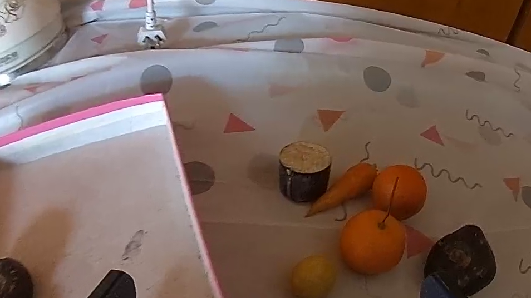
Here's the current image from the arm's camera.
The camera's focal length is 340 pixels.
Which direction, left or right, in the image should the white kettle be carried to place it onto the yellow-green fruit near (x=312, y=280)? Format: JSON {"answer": "right"}
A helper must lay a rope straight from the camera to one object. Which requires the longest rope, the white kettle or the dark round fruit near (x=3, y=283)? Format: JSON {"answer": "the white kettle"}
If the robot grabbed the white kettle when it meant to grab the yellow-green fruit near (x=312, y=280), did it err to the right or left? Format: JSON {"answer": "left"}
